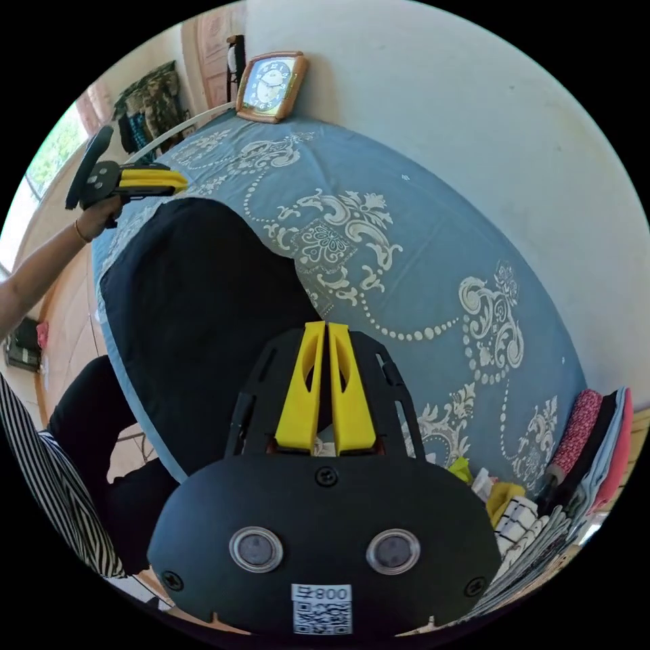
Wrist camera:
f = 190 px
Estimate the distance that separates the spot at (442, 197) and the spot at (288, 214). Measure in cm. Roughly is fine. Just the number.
53

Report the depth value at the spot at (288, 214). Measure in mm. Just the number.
436

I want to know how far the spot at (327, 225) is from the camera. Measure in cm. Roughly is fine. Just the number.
43

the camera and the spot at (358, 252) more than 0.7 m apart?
no

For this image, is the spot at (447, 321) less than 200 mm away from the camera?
no

